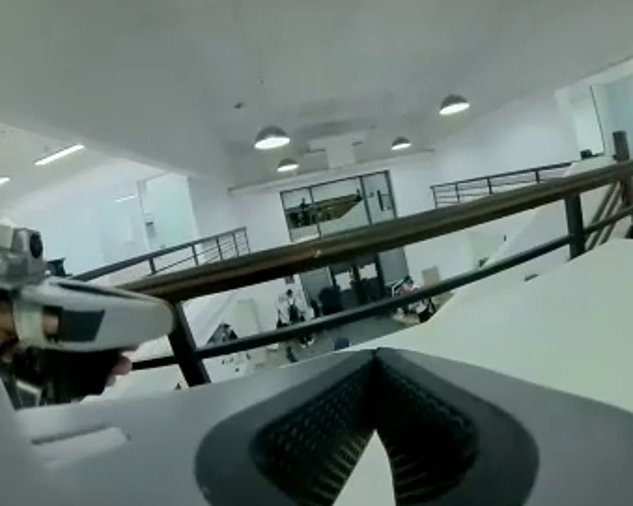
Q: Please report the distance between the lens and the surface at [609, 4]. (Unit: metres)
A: 1.35
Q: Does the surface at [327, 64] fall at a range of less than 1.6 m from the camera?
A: Nope.
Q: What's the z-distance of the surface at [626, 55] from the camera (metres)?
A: 1.51
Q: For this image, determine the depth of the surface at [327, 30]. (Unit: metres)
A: 3.10
